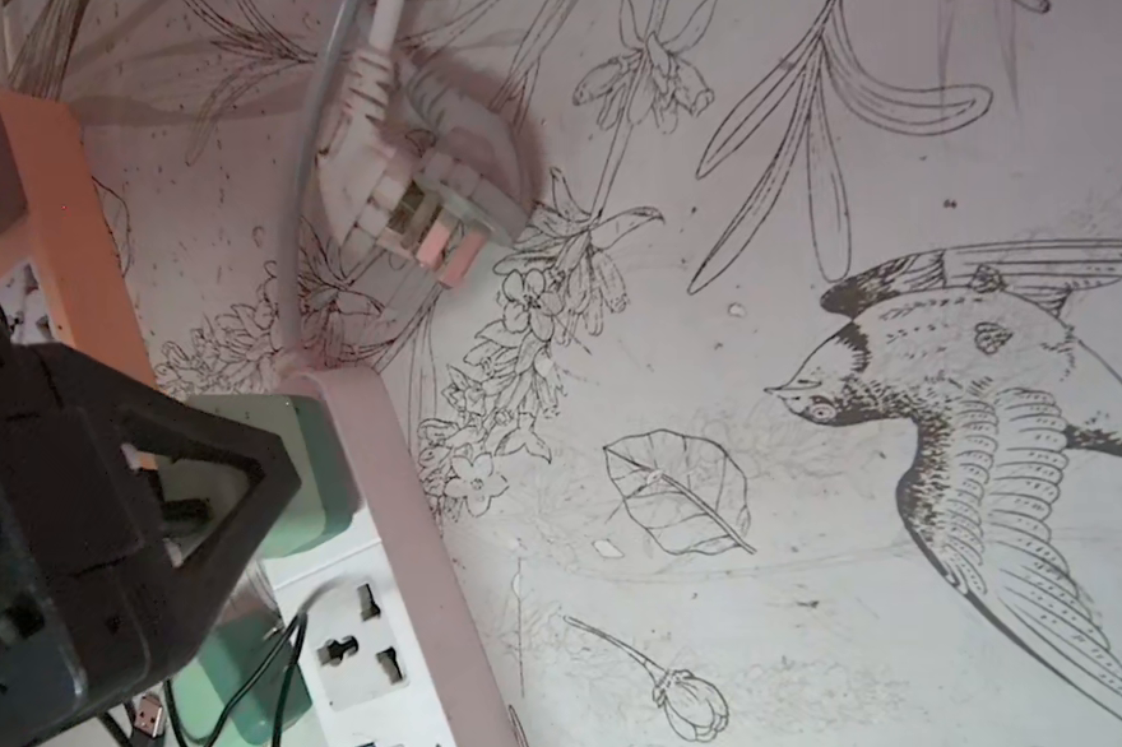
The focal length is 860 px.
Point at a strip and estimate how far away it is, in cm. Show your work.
Position in the image: (420, 556)
Opposite edges: (302, 657), (465, 601)
Apparent size = √((465 - 302)² + (657 - 601)²) = 172 px
Physical size ≈ 5.6 cm
Distance = focal length · physical size / apparent size = 860 · 5.6 / 172 = 28.0 cm
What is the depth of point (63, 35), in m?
0.345
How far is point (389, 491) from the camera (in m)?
0.279
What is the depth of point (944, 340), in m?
0.214
